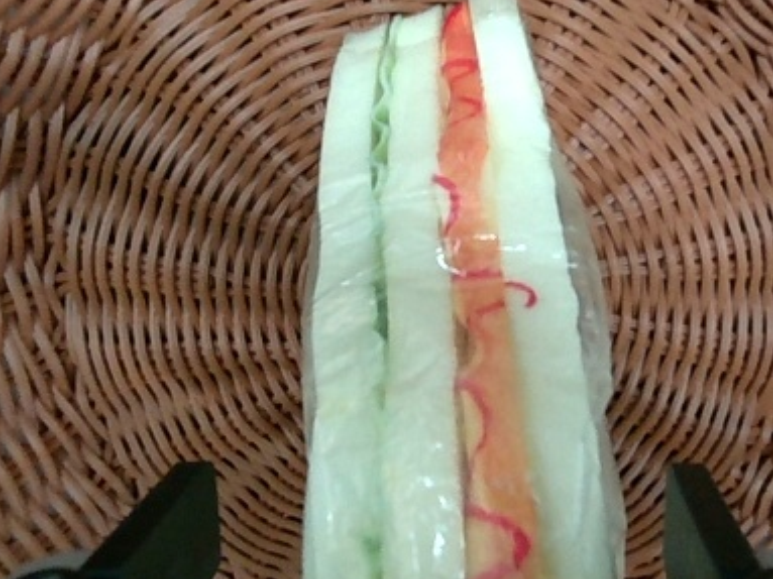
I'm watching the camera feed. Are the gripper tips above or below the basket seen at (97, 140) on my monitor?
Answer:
The gripper tips appear below the basket seen at (97, 140) in the photo.
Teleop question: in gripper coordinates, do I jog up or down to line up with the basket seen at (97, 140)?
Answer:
Shift up.
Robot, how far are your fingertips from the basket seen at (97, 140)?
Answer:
My estimate: 14.0 centimetres.
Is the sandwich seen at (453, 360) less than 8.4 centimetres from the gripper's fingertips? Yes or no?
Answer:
yes
